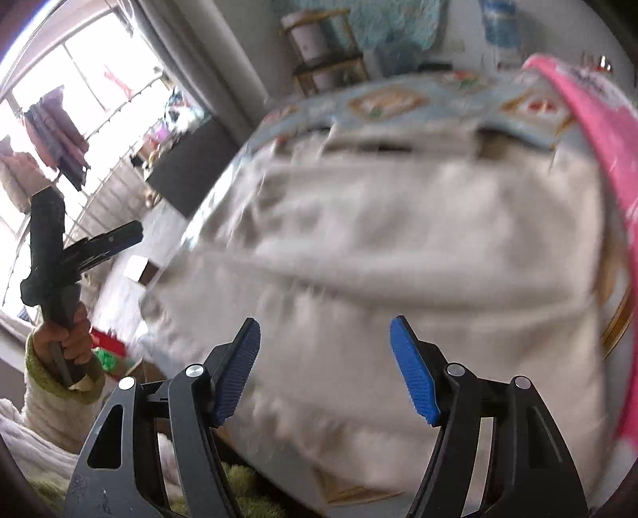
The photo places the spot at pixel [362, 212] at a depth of 24 cm.
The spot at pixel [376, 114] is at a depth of 35 cm.
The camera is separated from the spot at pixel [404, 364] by 9 cm.
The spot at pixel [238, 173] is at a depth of 36 cm.
